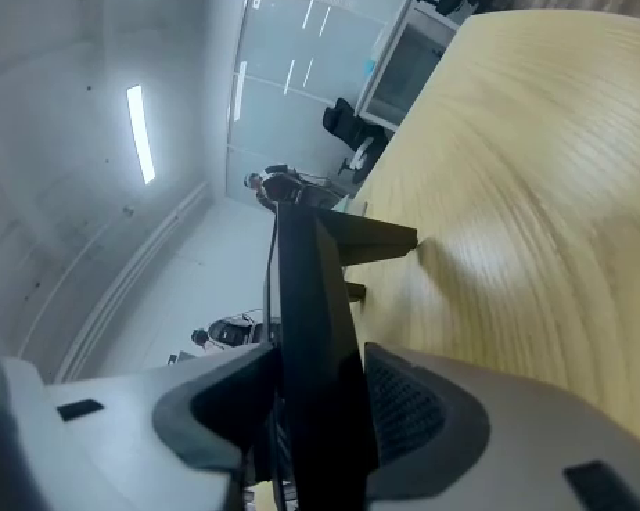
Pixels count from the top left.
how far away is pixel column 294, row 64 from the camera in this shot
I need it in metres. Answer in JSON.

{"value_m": 1.83}

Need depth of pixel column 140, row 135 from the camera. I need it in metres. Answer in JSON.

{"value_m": 1.61}

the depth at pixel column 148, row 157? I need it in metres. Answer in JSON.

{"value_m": 1.88}

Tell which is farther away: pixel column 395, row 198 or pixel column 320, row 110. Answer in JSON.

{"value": "pixel column 320, row 110"}

